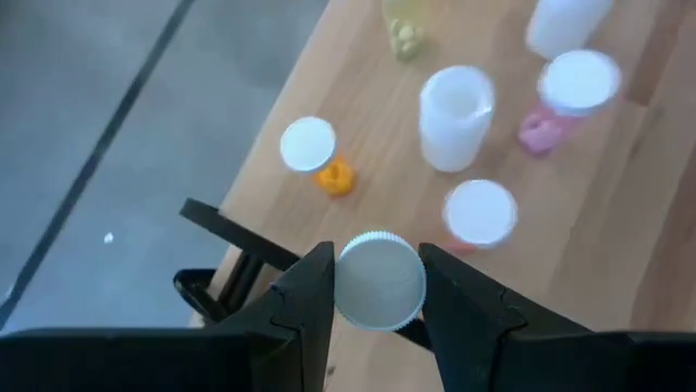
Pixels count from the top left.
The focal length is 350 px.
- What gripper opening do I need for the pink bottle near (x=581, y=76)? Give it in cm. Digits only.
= 2.6
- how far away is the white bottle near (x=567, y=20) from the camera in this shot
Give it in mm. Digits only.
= 186
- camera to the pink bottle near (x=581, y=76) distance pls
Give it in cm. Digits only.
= 14.3
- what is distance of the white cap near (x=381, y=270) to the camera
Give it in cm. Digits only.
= 9.6
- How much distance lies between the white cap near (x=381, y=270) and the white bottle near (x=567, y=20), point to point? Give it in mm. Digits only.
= 181
